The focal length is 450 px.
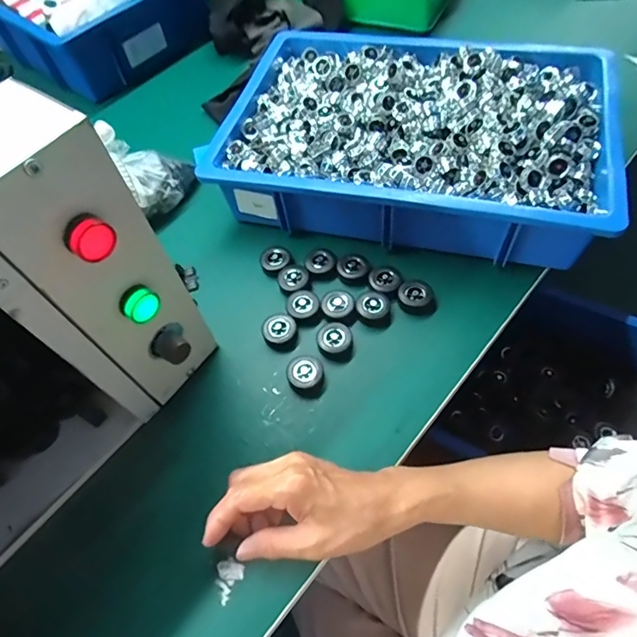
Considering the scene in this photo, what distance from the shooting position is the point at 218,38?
76.9 cm

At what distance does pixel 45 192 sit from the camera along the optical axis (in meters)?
0.264

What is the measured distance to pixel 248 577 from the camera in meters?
0.379

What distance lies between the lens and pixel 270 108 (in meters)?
0.559

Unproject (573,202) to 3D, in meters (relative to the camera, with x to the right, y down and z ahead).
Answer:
(0.253, -0.115, 0.448)

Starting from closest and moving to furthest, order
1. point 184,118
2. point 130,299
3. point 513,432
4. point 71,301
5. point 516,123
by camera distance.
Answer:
point 71,301, point 130,299, point 516,123, point 513,432, point 184,118

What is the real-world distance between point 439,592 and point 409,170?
1.507ft

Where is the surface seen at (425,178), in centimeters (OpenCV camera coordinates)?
(11.7, -15.3, 49.6)

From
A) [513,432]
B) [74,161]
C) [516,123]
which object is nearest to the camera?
[74,161]

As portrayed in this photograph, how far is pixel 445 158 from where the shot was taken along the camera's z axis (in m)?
0.492

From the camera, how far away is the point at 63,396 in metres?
0.455

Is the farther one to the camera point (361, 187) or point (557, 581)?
point (361, 187)

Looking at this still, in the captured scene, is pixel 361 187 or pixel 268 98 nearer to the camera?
pixel 361 187

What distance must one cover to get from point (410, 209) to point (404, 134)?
121 millimetres

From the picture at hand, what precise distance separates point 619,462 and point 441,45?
518 mm

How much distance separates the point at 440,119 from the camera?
1.652 feet

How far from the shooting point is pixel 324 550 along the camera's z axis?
13.23 inches

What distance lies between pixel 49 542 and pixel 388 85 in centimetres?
67.7

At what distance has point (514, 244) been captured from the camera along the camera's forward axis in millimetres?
476

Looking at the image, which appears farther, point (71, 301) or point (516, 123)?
point (516, 123)

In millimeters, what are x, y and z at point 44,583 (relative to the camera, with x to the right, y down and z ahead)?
(-318, 309, 531)

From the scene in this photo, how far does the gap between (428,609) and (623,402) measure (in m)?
0.410

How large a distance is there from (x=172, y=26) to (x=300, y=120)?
0.421m
